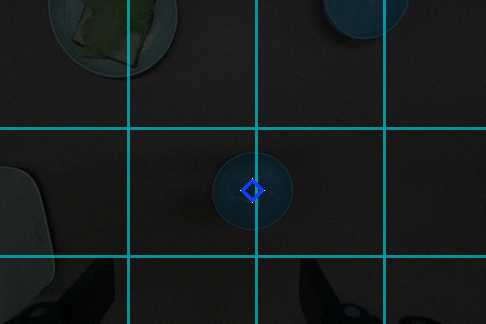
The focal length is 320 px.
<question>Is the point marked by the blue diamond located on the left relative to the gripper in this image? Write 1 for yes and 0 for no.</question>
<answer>0</answer>
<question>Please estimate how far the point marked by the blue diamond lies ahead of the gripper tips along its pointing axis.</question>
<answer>395 mm.</answer>
